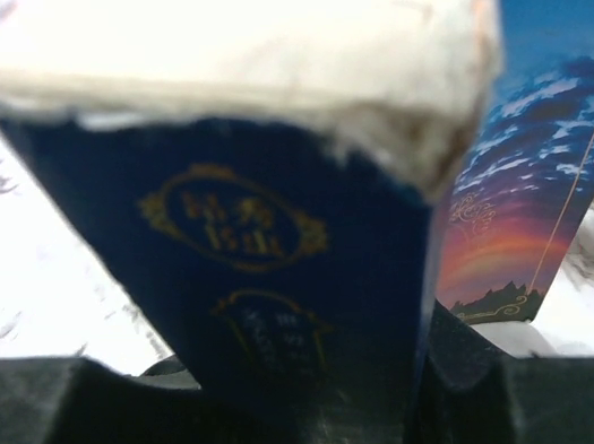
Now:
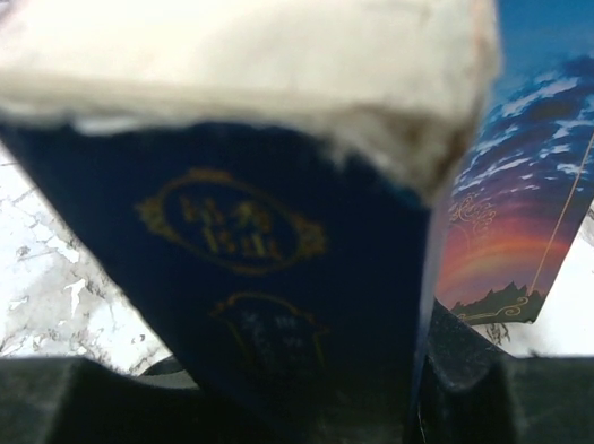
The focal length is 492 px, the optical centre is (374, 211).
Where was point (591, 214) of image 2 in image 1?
hidden
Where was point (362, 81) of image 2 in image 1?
moved
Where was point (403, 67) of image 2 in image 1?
moved
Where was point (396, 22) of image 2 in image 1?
moved
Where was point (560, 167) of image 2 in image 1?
moved
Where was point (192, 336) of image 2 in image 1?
on the gripper
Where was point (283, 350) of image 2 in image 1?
on the gripper
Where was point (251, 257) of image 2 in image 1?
on the gripper
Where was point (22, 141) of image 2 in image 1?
on the gripper
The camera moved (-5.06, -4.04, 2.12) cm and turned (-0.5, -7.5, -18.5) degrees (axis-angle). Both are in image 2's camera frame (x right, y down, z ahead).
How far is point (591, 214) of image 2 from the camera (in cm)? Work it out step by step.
Same point in image 1: hidden, so can't triangulate
Depth by eye ≈ 29.8 cm
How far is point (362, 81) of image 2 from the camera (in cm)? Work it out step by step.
Same point in image 1: it moved, so can't triangulate
Depth by eye ≈ 3.9 cm
